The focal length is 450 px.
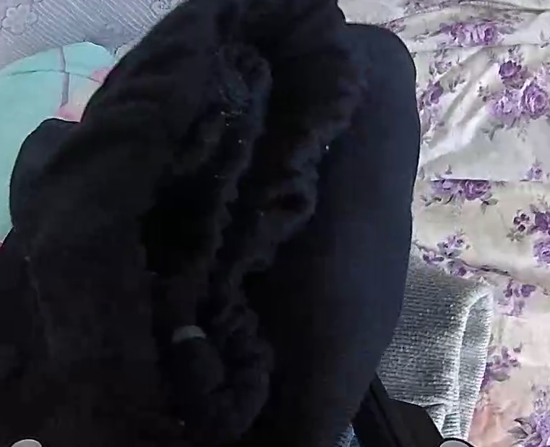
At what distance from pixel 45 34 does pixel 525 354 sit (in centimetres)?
50.3

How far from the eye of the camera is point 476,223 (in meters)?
0.259

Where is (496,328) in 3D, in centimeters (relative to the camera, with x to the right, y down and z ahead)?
(13.3, 6.0, 23.7)

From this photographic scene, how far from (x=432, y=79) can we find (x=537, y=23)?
8.2 cm

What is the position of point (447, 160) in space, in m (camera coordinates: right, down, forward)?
(0.107, -0.040, 0.263)

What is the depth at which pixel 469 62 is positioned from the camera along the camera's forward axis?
25.0 cm

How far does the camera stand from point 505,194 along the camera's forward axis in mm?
244

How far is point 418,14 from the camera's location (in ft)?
0.876

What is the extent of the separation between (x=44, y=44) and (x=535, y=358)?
516mm

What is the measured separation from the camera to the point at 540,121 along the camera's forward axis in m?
0.227

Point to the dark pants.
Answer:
(212, 280)

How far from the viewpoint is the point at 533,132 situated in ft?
0.755

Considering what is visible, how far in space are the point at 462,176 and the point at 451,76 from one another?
6.4 centimetres

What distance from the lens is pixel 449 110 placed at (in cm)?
26.0

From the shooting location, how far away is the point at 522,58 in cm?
23.0
